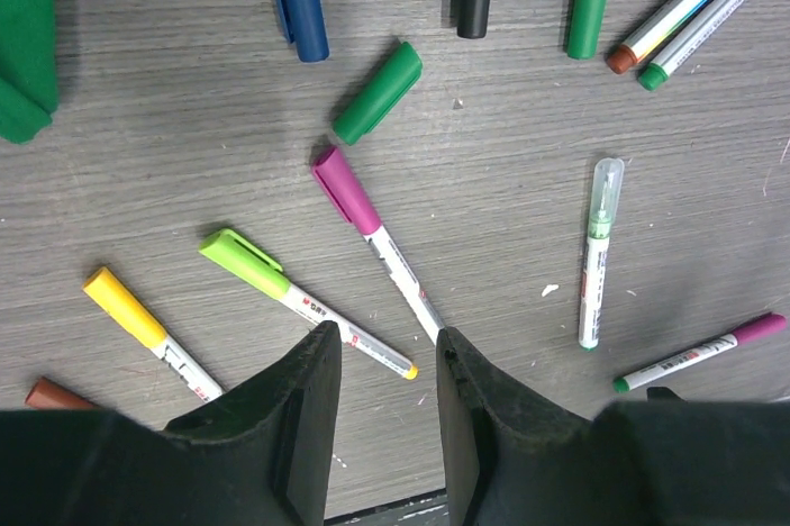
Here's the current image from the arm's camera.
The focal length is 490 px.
Query: How far ahead, along the approach direction, is the blue cap at <309, 51> from the gripper fingers in mm? Digits only.
Result: 81
Query: Does the magenta-capped pen at <766, 325> appear on the left or right relative to the tool tip?
Result: right
Query: What's the fingertip-to-target distance if the target is the green cap at <227, 247> in mm? Digits only.
Result: 87
